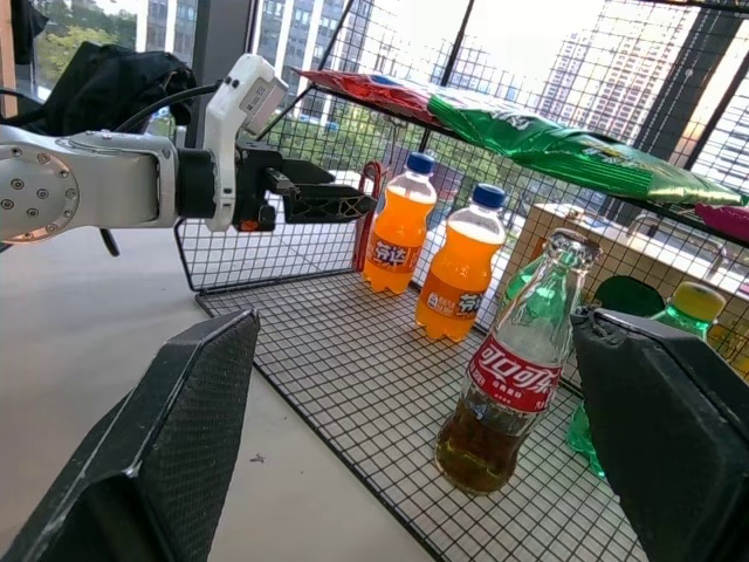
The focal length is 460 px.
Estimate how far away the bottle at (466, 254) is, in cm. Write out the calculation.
Actual size ~ 15.7 cm
Edges: (437, 337), (491, 185)
Size in pixels = sqrt((491 - 437)**2 + (337 - 185)**2) = 161 px
Depth = focal length * actual size / size in pixels = 460 * 15.7 / 161 = 44.9 cm
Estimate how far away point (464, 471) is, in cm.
30.4
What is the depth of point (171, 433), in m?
0.063
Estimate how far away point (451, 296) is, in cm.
44.4
